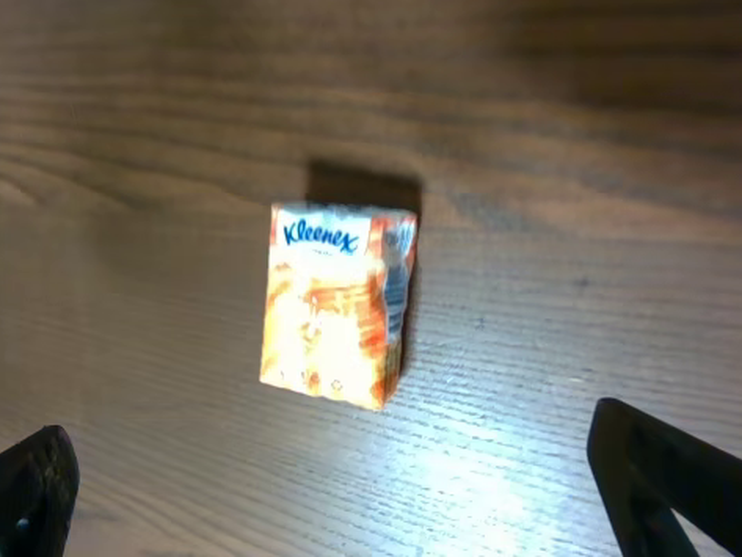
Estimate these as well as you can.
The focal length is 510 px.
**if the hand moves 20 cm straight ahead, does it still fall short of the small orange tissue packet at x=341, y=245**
no

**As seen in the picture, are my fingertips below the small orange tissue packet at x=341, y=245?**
yes

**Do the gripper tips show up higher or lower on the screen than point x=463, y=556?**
higher

